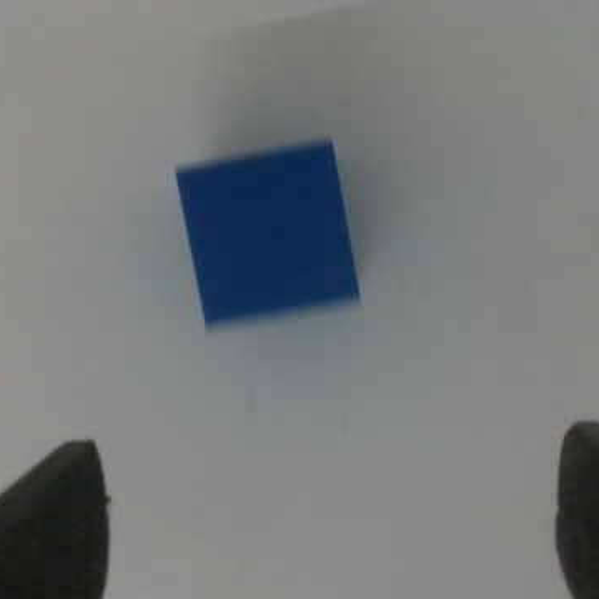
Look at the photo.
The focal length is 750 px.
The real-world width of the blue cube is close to 49 millimeters.
